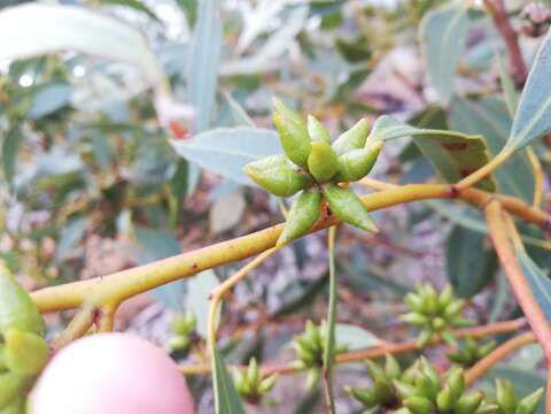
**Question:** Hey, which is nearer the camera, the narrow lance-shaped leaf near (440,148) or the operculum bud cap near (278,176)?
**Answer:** The operculum bud cap.

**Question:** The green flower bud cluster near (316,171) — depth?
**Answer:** 142 millimetres.

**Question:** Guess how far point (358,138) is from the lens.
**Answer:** 147 millimetres.

